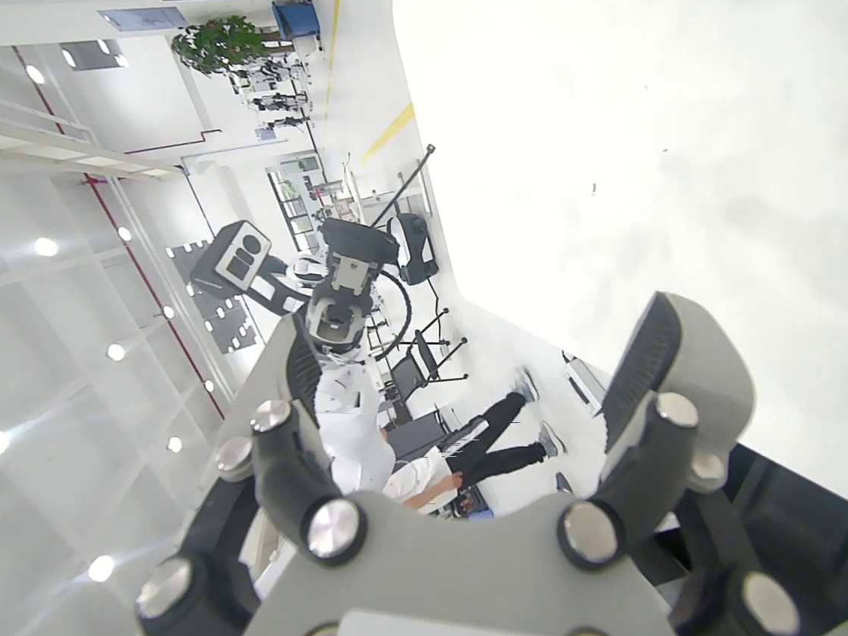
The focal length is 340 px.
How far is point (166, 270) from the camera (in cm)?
592.4
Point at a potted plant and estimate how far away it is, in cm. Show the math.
Pixel: (216, 45)
Endpoints: (179, 56), (267, 32)
Size in the image = √((267 - 179)² + (56 - 32)²) = 91 px
Real size ≈ 108.7 cm
Depth = focal length × real size / size in the image = 340 × 108.7 / 91 = 406.1 cm
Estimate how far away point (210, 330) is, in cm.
620.3
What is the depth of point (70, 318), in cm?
446.6
